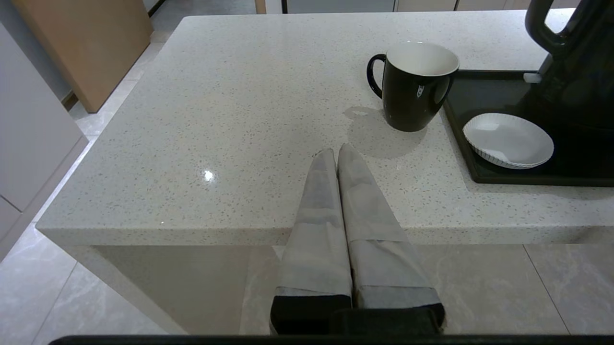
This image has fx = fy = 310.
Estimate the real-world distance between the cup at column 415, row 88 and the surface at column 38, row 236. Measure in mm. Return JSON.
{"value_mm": 1661}
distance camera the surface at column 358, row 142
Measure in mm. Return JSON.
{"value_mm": 435}
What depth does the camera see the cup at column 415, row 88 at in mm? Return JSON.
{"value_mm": 378}
